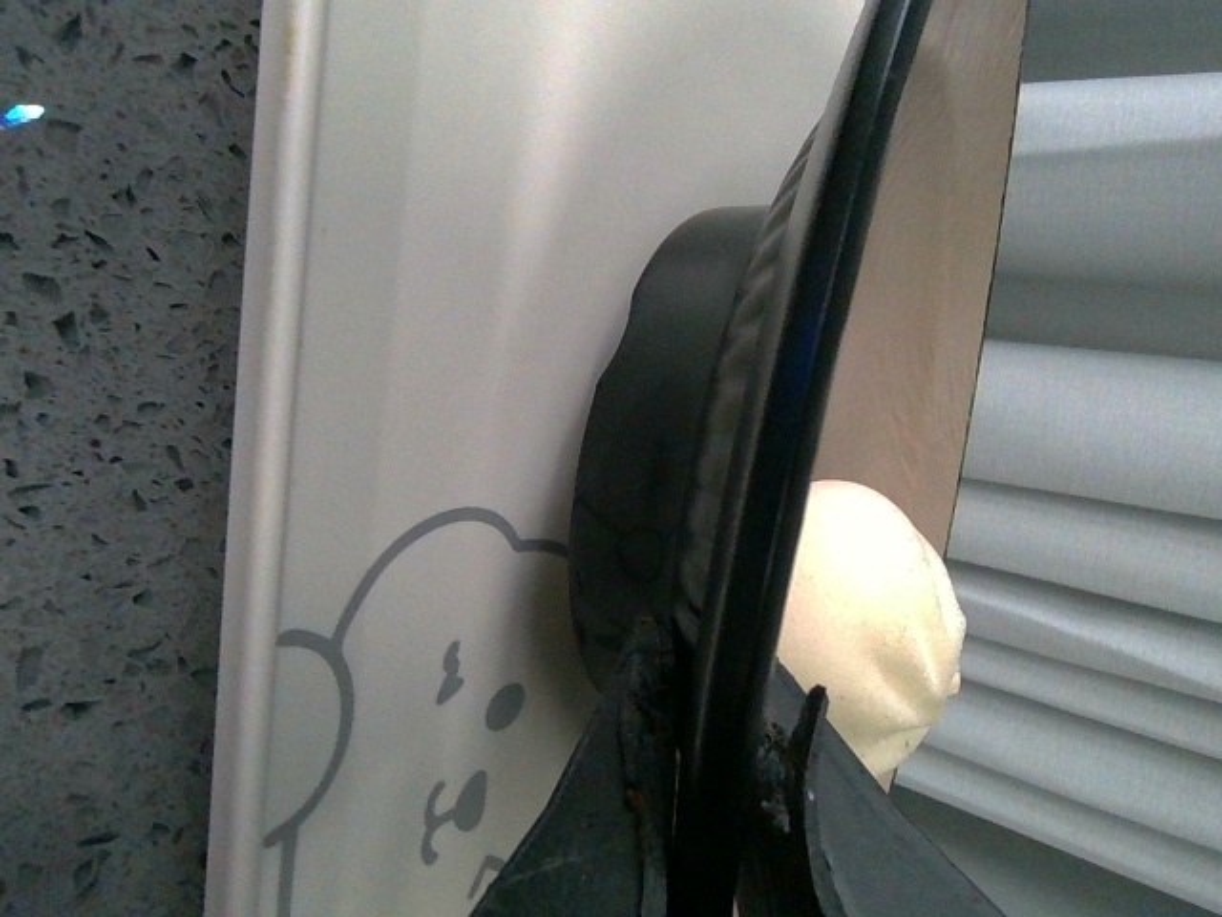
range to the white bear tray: 11 cm
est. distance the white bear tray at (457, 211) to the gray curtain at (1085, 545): 30 cm
